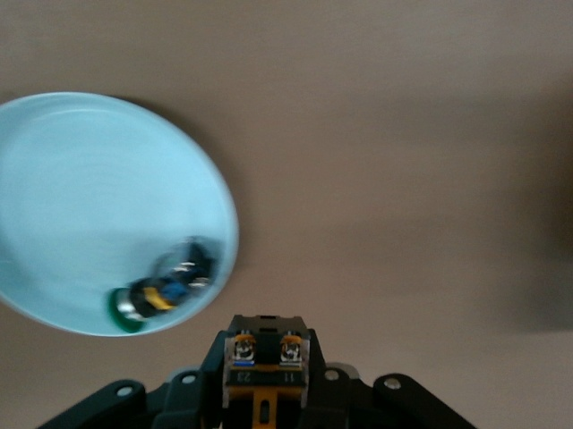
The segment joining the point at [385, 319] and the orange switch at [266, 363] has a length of 23.8 cm.
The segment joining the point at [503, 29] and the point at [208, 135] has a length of 21.4 cm.
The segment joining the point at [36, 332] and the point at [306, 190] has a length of 25.6 cm.
